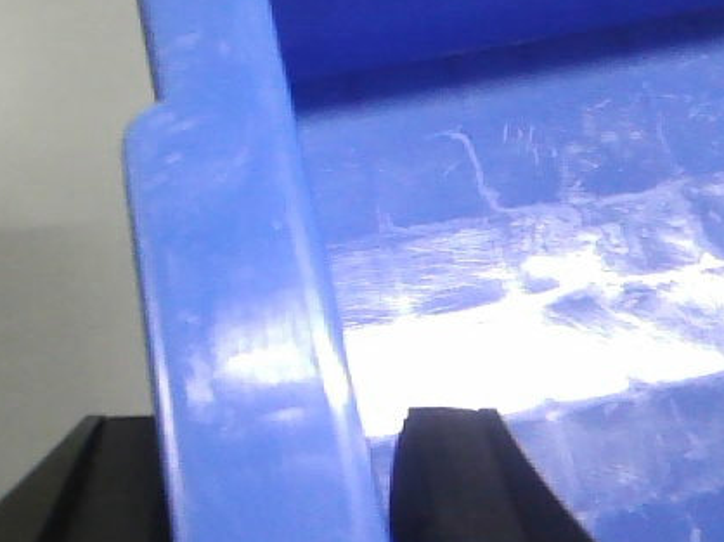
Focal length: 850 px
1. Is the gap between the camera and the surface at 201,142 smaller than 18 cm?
Yes
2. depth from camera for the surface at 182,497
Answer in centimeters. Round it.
9 cm, roughly.
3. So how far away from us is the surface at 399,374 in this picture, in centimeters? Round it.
Its depth is about 28 cm.
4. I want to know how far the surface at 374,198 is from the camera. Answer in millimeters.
Depth: 294 mm.
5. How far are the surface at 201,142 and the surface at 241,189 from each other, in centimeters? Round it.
About 1 cm, straight-line.
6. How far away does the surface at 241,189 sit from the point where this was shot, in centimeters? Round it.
The surface at 241,189 sits about 11 cm away.
